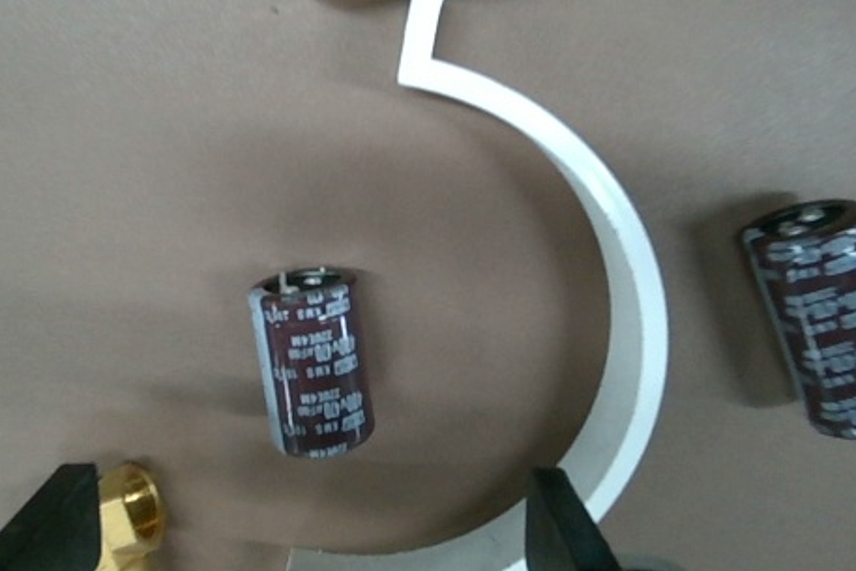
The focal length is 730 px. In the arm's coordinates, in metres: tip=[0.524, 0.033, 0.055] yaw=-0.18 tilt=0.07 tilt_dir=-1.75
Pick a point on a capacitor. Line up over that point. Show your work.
Capacitor: pixel (313, 360)
Spot straight below the gripper: (319, 443)
Gap right in the image: about -0.001 m
Gap up in the image: about 0.024 m
Image right, in the arm's axes = (cos(yaw), sin(yaw)) = (cos(-0.18), sin(-0.18)) = (0.984, -0.179)
Image up, in the arm's axes = (-sin(yaw), cos(yaw)) = (0.179, 0.984)
Move = gap right * image right + gap up * image up = -0.001 * (0.984, -0.179) + 0.024 * (0.179, 0.984) = (0.003, 0.024) m
Target = tip + move = (0.524, 0.033) + (0.003, 0.024) = (0.527, 0.057) m
Length of the move = sqrt(0.003^2 + 0.024^2) = 0.024 m
Lined up before moving (within 0.02 m)? 0.024 >= 0.02, so no
